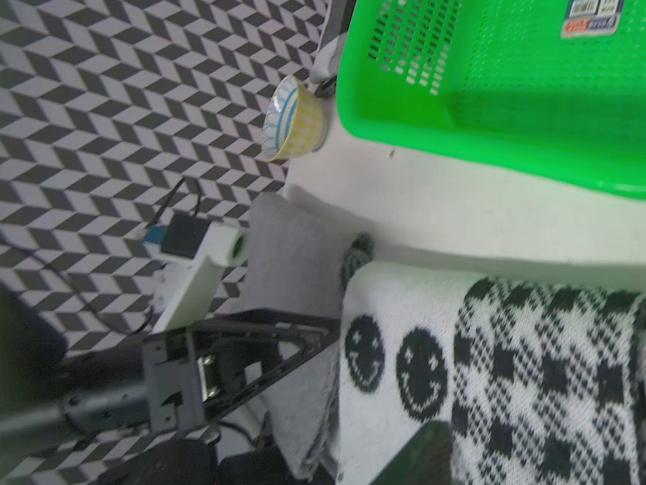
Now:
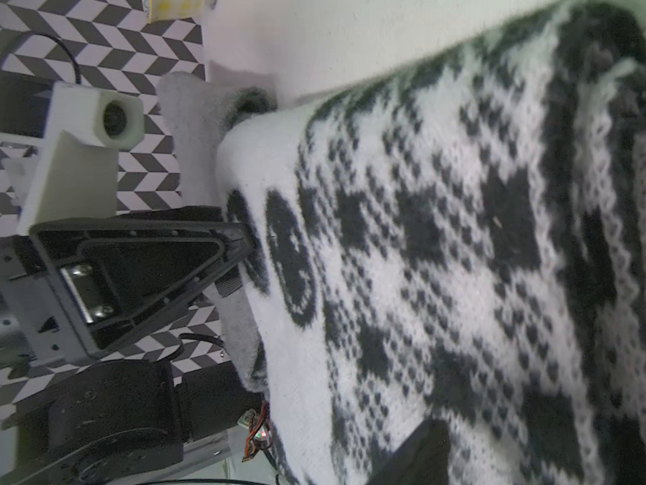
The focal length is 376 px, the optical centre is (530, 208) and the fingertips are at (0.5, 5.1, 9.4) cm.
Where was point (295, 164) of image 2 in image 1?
[455, 320]
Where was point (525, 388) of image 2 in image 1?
[605, 457]
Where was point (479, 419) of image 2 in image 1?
[572, 477]
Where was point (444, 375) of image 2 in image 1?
[554, 452]
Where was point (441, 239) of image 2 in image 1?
[568, 383]
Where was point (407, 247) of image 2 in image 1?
[543, 383]
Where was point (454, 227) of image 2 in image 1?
[578, 378]
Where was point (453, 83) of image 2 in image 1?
[581, 315]
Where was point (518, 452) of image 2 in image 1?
out of view
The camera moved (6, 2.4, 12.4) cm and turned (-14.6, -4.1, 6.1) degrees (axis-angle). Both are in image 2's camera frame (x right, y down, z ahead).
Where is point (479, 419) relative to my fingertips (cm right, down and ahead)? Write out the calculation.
Match in image 1: (572, 477)
Lens distortion: small
With the camera's turn undone = (572, 477) rotated by (14.6, 4.1, -6.1) degrees = (613, 348)
Disparity in x = 613 − 479 = 134 px
Pixels from centre = 613 − 530 = 83 px
Depth = (focal length × move right − pixels from centre × move ahead) / disparity = (376 × 6 − 83 × 12.4) / 134 = (2256 − 1029.2) / 134 = 1226.8 / 134 = 9.2 cm
Right of the camera ≈ -1.3 cm
Down from the camera ≈ 4.8 cm
From the fingertips = (right, down, depth) − fingertips = (-1.3, 4.8, 9.2) − (0.5, 5.1, 9.4) = (-1.8, -0.3, -0.2) cm
Between the fingers? yes
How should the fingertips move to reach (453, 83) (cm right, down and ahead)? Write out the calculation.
Match in image 1: (581, 315)
Lens distortion: small
With the camera's turn undone = (581, 315) rotated by (14.6, 4.1, -6.1) degrees = (612, 210)
Disparity in x = 612 − 453 = 159 px
Pixels from centre = 612 − 530 = 82 px
Depth = (focal length × move right − pixels from centre × move ahead) / disparity = (376 × 6 − 82 × 12.4) / 159 = (2256 − 1016.8) / 159 = 1239.2 / 159 = 7.8 cm
Right of the camera ≈ -1.6 cm
Down from the camera ≈ -2.4 cm
From the fingertips = (right, down, depth) − fingertips = (-1.6, -2.4, 7.8) − (0.5, 5.1, 9.4) = (-2.1, -7.5, -1.6) cm
Between the fingers? no
